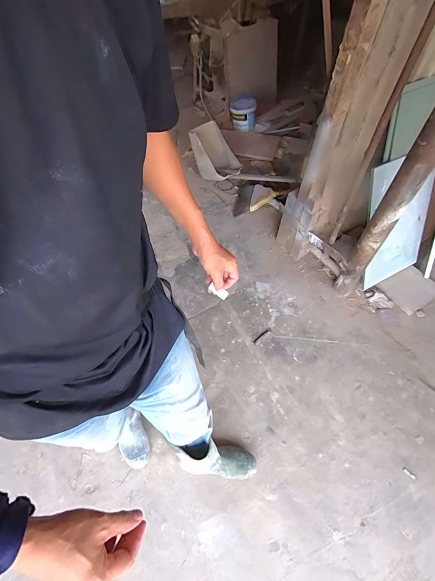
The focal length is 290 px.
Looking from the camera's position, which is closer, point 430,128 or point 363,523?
point 430,128

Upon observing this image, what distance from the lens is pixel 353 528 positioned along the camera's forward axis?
36.13 inches

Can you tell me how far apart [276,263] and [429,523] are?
1.171 m

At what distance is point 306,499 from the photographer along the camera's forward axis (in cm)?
96.9

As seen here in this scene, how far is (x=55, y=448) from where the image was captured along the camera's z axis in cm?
110.9

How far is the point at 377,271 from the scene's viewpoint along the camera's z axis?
1.495 m

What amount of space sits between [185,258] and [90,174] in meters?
1.424

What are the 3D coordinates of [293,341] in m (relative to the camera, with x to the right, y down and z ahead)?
(0.354, 0.239, 1.333)

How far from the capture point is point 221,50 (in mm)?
2219

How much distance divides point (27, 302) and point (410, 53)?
116.3 centimetres

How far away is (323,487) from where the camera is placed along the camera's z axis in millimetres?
983

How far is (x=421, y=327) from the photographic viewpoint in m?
1.362

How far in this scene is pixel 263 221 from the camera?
188.1 cm

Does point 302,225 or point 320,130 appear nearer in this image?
point 320,130

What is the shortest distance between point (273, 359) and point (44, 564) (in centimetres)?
108.4

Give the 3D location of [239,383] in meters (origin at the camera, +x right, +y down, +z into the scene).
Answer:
(0.093, 0.400, 1.229)

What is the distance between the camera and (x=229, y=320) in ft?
4.599

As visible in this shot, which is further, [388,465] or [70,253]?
[388,465]

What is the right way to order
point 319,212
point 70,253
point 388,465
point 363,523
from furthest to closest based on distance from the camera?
1. point 319,212
2. point 388,465
3. point 363,523
4. point 70,253

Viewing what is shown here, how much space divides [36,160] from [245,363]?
118.8cm

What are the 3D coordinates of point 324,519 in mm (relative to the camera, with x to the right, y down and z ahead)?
(347, 743, 930)

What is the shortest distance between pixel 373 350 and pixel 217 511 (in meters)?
0.902

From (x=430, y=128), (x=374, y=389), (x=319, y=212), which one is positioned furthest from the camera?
(x=319, y=212)
